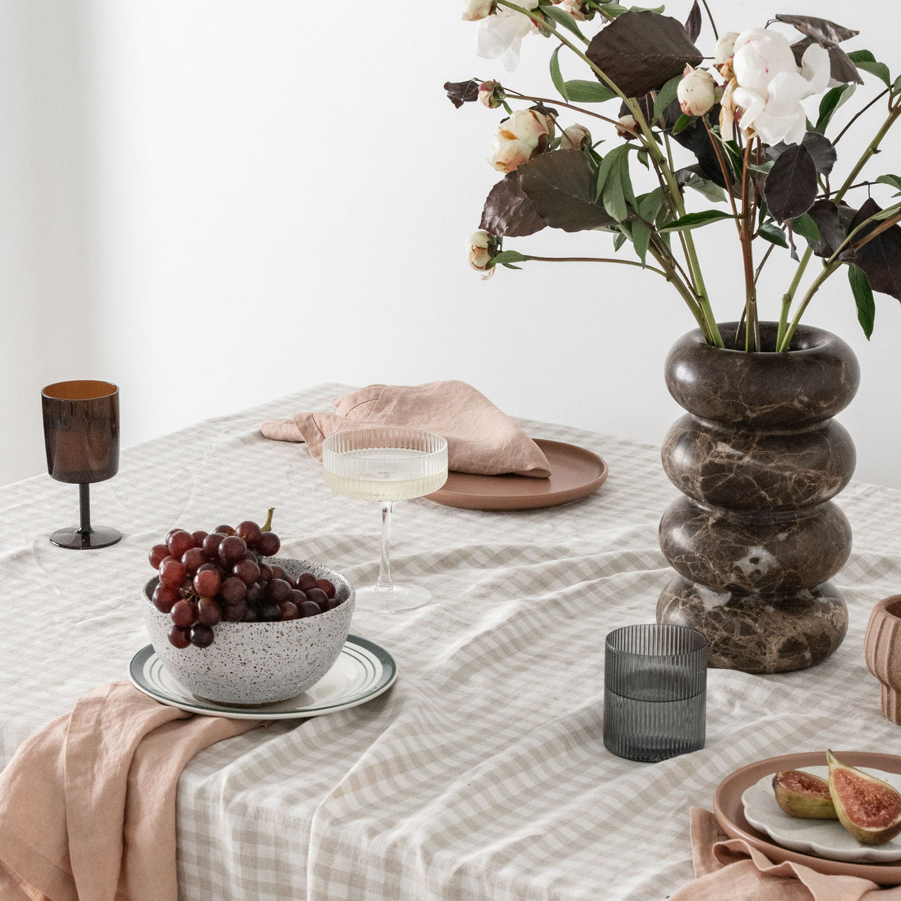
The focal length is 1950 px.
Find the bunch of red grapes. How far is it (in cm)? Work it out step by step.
Position in the image: (229, 581)
Edge pixels: (160, 578), (333, 588)
Span in pixels = sqrt((333 - 160)^2 + (588 - 578)^2) = 173 px
Physical span ≈ 12.7 cm
Distance = focal length * physical span / span in pixels = 1950 * 12.7 / 173 = 143.2 cm
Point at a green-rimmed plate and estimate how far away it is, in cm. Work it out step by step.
Position in the image: (317, 700)
Edge pixels: (135, 687), (396, 677)
Span in pixels = sqrt((396 - 135)^2 + (687 - 677)^2) = 261 px
Physical span ≈ 20.3 cm
Distance = focal length * physical span / span in pixels = 1950 * 20.3 / 261 = 151.7 cm
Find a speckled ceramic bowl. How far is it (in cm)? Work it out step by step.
Position in the image: (258, 648)
Edge pixels: (166, 666), (348, 630)
Span in pixels = sqrt((348 - 166)^2 + (666 - 630)^2) = 186 px
Physical span ≈ 13.8 cm
Distance = focal length * physical span / span in pixels = 1950 * 13.8 / 186 = 144.7 cm
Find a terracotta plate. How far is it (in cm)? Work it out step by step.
Position in the image: (524, 488)
Edge pixels: (429, 499), (605, 466)
Span in pixels = sqrt((605 - 429)^2 + (499 - 466)^2) = 179 px
Physical span ≈ 19.0 cm
Distance = focal length * physical span / span in pixels = 1950 * 19.0 / 179 = 207.0 cm
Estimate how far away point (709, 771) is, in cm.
142.8
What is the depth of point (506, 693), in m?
1.560
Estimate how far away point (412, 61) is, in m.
3.001
